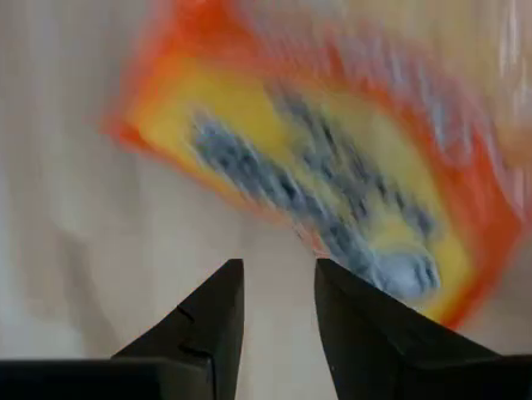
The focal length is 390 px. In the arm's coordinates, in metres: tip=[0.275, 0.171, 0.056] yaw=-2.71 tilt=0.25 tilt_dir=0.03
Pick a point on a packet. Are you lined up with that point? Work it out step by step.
Packet: pixel (349, 180)
Where the gripper would land: (308, 221)
Gap right in the image ≈ 0.015 m
Gap up in the image ≈ 0.023 m
Image right, in the arm's axes = (cos(yaw), sin(yaw)) = (cos(-2.71), sin(-2.71)) = (-0.908, -0.418)
Image up, in the arm's axes = (-sin(yaw), cos(yaw)) = (0.418, -0.908)
Move = gap right · image right + gap up · image up = 0.015 · (-0.908, -0.418) + 0.023 · (0.418, -0.908) = (-0.004, -0.027) m
Goal = tip + move = (0.275, 0.171) + (-0.004, -0.027) = (0.271, 0.144) m
Length of the move = √((-0.004)² + (-0.027)²) = 0.027 m
Lined up (within 0.02 m)? 0.027 ≥ 0.02, so no
